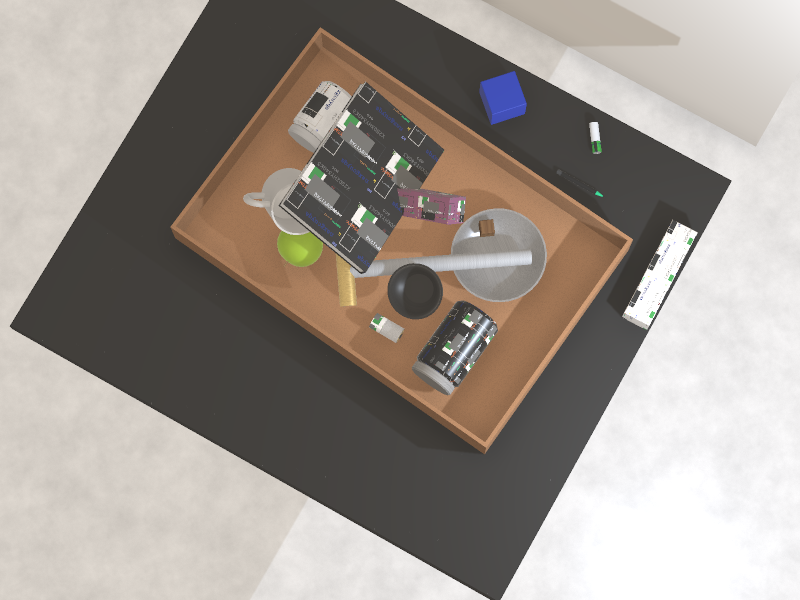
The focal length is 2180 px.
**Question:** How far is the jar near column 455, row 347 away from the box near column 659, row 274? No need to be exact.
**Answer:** 1 foot

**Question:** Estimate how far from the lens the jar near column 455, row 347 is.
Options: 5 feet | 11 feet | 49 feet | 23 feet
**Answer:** 11 feet

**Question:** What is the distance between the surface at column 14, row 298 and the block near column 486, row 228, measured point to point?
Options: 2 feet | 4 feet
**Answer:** 4 feet

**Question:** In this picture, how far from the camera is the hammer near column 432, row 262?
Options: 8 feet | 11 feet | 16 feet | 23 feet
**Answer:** 11 feet

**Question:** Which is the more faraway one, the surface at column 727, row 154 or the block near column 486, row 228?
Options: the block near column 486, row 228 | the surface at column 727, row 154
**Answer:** the surface at column 727, row 154

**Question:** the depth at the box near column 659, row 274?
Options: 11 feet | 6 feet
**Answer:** 11 feet

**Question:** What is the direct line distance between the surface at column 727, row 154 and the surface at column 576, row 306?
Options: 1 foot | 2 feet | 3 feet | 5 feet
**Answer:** 3 feet

